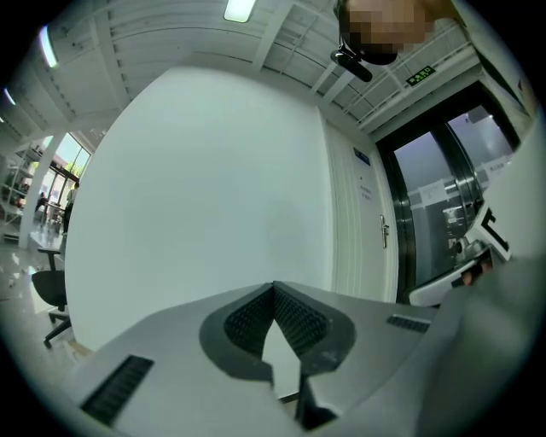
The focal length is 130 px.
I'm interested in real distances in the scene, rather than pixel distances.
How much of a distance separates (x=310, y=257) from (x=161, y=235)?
692 millimetres

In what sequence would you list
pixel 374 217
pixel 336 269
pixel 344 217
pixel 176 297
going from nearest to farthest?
pixel 176 297 < pixel 336 269 < pixel 344 217 < pixel 374 217

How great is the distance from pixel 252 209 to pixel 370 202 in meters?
1.191

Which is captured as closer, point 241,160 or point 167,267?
point 167,267

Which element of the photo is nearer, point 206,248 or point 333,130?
point 206,248

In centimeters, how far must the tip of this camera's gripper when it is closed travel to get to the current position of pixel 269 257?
46.6

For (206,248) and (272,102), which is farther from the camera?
(272,102)

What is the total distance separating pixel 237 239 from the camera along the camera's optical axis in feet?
1.716

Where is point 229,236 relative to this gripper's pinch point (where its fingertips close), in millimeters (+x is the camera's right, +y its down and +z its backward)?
(-187, 23, -403)

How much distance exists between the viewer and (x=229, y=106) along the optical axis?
66.7 centimetres

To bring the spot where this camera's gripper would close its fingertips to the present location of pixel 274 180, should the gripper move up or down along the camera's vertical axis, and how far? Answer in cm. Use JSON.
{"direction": "up", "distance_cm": 25.1}

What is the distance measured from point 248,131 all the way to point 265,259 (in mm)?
721

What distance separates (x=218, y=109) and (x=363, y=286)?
166.6 cm

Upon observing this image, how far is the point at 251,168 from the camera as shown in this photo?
0.619 meters

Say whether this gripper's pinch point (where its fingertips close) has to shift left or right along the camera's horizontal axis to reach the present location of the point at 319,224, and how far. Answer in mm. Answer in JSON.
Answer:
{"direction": "right", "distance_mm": 257}

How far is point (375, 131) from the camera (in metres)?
1.517

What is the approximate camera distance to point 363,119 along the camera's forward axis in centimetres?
136.7

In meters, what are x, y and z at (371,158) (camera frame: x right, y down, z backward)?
(1.284, -0.787, -1.354)

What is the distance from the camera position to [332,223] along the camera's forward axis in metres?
0.729

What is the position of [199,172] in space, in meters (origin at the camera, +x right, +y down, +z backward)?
(-0.334, -0.206, -0.517)

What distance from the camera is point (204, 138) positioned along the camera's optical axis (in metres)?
0.560

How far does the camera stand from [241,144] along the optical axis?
2.069 ft

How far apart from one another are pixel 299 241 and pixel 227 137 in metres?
0.670

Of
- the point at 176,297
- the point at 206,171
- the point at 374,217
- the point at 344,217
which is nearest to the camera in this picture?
the point at 176,297

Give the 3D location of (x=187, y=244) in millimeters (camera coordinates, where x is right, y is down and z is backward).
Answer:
(-334, 102, -442)

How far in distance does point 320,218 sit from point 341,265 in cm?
37.2

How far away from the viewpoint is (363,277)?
86.6cm
